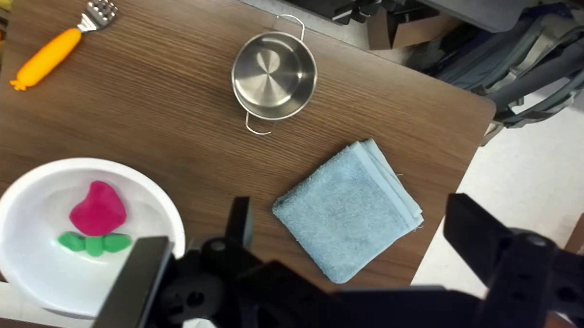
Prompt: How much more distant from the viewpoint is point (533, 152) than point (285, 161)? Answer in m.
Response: 0.946 m.

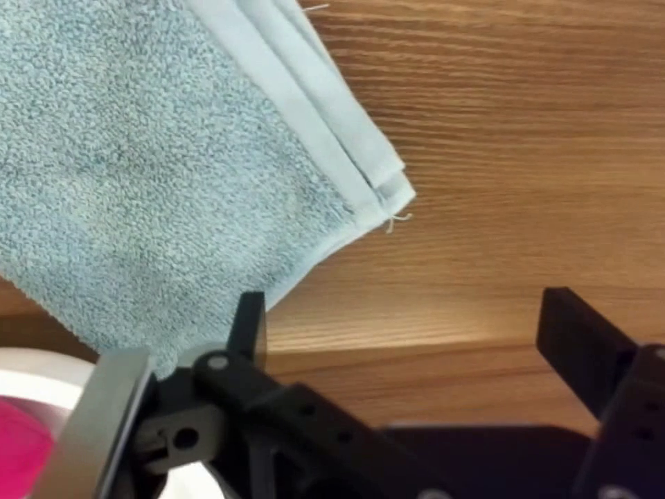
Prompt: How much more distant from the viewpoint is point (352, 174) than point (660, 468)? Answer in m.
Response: 0.161 m.

